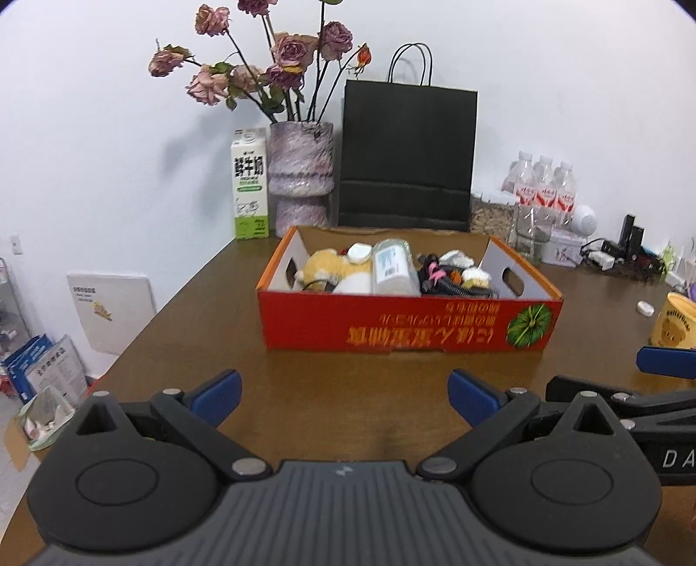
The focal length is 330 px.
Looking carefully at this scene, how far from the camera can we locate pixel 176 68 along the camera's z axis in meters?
0.589

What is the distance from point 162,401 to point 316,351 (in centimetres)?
25.5

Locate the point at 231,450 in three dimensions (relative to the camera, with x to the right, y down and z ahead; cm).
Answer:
(-2.6, 3.6, 6.4)

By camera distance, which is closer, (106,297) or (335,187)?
(335,187)

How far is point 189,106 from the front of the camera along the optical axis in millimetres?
636

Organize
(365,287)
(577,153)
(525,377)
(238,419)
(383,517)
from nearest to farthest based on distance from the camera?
(383,517) < (238,419) < (525,377) < (365,287) < (577,153)

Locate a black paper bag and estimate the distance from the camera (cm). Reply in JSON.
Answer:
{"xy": [407, 157], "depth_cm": 57.1}

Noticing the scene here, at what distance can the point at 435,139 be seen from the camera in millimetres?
548

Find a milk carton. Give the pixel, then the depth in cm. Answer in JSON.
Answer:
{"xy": [249, 185], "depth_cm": 62.4}

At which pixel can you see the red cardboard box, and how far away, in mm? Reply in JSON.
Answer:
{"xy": [405, 325], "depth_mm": 314}

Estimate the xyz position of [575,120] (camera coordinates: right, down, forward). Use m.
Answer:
(0.574, -0.427, 0.574)

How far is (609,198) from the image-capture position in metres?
0.649

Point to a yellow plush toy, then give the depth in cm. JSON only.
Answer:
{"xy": [324, 268], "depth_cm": 41.3}

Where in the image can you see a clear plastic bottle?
[392, 268]

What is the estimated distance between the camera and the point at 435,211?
1.998ft

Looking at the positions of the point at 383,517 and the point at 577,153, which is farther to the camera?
the point at 577,153

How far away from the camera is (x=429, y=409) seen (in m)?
0.266

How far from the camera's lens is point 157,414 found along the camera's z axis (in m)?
0.078

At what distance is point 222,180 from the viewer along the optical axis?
0.718m

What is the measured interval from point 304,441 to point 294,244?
0.299 metres

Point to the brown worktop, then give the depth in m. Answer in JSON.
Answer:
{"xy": [183, 314], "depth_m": 0.397}

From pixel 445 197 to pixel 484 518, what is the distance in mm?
619

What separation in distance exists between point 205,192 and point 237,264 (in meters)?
0.315
